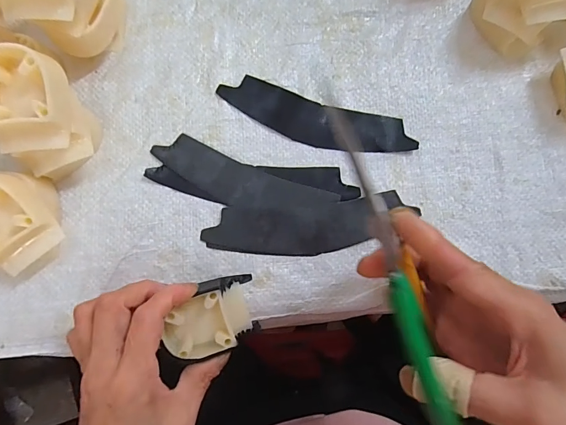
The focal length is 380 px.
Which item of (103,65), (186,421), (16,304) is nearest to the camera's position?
(186,421)

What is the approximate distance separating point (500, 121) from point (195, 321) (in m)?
0.28

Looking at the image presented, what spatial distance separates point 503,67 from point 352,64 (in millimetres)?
123

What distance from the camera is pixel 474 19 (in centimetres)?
30.7

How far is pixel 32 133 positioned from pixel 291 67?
18.7cm

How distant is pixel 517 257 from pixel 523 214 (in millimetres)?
33

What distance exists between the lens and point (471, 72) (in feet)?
0.99

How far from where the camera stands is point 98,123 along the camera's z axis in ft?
0.93

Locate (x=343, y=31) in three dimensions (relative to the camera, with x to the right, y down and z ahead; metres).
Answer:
(0.049, -0.147, 0.305)

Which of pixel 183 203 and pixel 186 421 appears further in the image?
pixel 183 203

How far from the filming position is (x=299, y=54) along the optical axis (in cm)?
29.9

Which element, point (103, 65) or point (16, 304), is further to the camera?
point (103, 65)

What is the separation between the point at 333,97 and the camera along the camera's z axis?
0.972ft

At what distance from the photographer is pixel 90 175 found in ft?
0.92

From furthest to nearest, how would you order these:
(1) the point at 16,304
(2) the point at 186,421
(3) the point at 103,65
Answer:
1. (3) the point at 103,65
2. (1) the point at 16,304
3. (2) the point at 186,421

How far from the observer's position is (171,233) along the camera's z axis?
0.907ft

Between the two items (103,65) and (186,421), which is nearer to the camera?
(186,421)

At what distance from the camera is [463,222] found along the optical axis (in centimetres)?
28.8

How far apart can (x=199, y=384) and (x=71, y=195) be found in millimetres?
164

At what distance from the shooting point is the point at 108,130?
0.28 metres

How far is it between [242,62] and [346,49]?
0.08 m

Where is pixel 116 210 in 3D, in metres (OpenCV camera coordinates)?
(-0.123, -0.002, 0.277)

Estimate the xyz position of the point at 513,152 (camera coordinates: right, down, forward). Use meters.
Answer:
(0.182, -0.048, 0.296)
